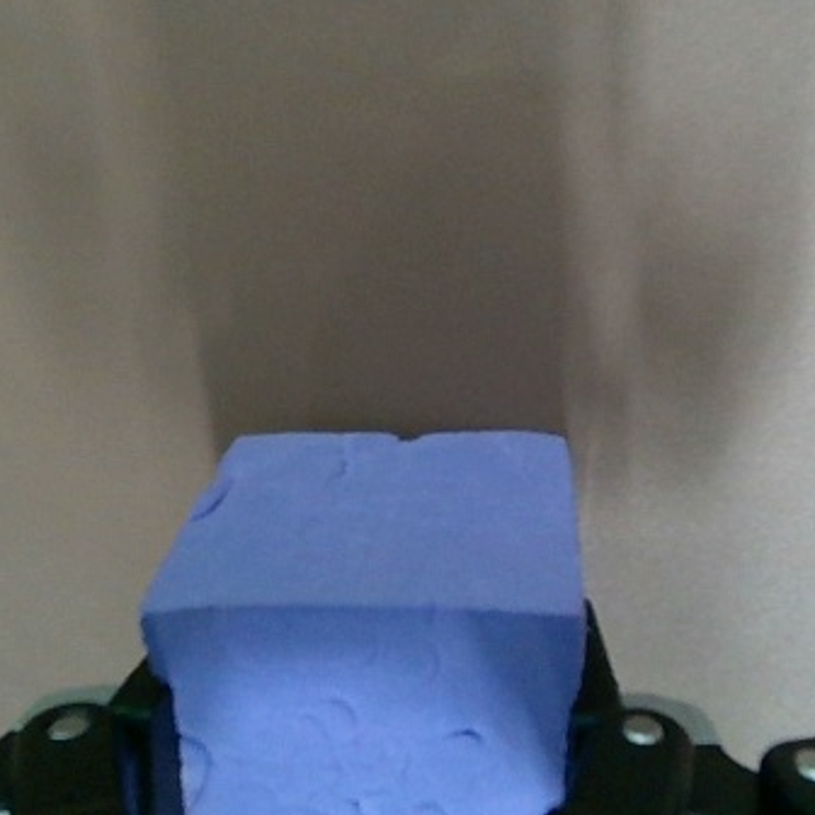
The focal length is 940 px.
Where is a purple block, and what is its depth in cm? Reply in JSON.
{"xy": [362, 622], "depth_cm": 12.1}
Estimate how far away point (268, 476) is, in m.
0.149
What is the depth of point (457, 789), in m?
0.126
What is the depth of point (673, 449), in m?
0.163
